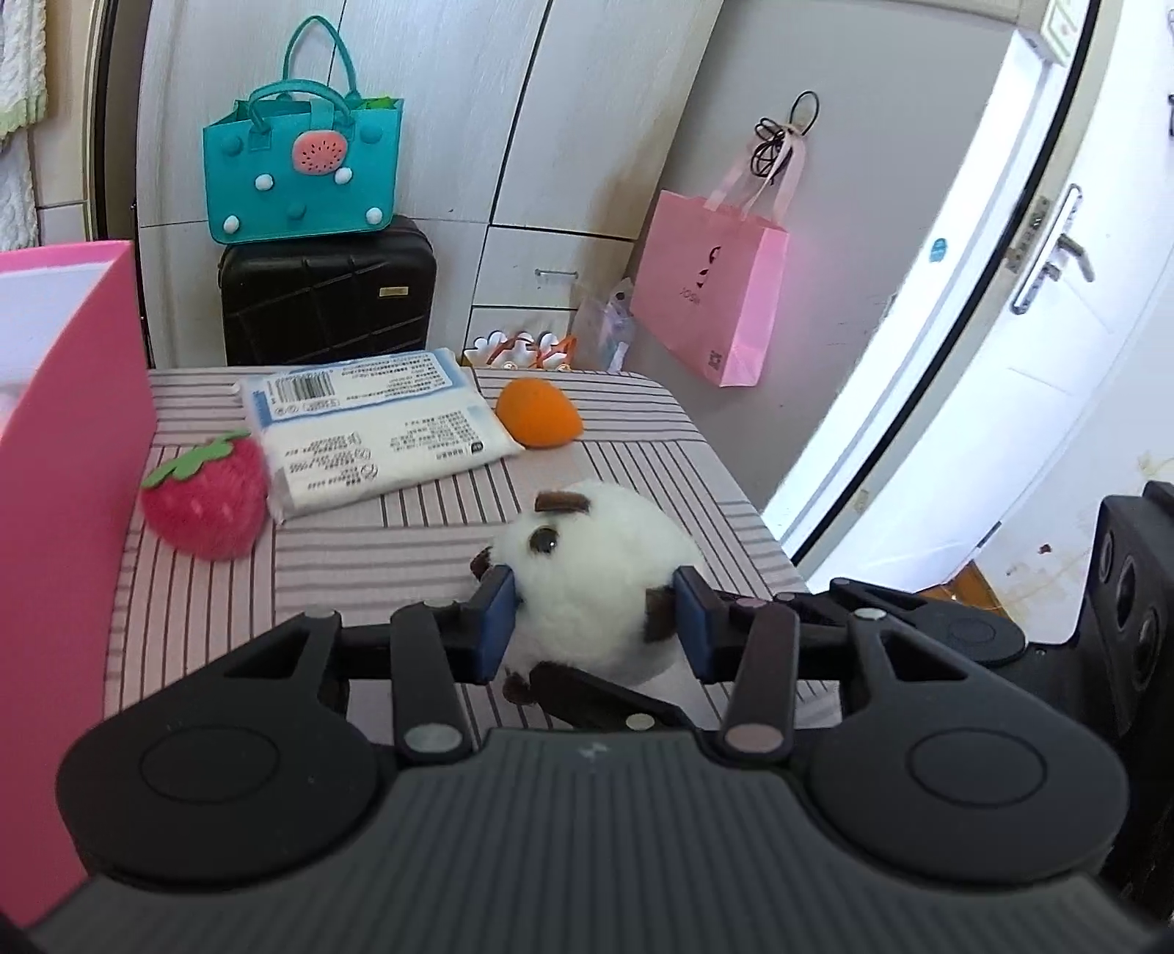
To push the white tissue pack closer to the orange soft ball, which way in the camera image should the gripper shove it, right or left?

Right.

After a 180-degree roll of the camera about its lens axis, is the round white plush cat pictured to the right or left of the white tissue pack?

Left.

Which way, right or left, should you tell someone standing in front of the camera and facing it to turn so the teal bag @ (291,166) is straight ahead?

Right.

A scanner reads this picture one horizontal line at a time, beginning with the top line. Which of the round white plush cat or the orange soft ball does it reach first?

The orange soft ball.

